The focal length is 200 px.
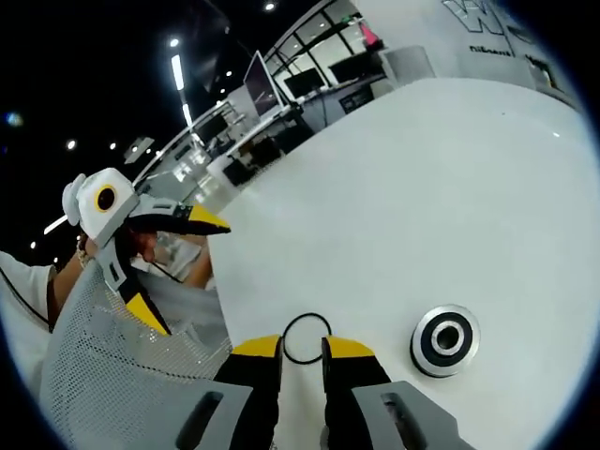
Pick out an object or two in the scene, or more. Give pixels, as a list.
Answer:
- ring (306, 337)

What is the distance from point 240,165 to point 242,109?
1622mm

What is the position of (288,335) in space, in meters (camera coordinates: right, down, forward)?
(-0.012, 0.081, 0.153)

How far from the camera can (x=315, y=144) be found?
18.26 inches

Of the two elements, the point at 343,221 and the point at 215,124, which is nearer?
the point at 343,221

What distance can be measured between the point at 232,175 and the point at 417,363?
3.764 meters

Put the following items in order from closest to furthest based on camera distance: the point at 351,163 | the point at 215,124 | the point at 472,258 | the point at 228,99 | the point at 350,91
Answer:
the point at 472,258
the point at 351,163
the point at 350,91
the point at 215,124
the point at 228,99

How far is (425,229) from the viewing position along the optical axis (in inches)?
5.93

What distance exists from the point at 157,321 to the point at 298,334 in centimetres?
12.3

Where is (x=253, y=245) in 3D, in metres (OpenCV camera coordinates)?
(-0.070, 0.009, 0.278)

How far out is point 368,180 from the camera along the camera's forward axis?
24.1 cm

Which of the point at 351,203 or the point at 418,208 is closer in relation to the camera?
the point at 418,208

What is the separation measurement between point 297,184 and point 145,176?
516.5 centimetres

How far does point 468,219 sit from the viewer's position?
129 mm

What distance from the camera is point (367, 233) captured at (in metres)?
0.184

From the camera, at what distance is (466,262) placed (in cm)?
11.0

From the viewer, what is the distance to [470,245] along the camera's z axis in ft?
0.379

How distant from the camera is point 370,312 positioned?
131mm
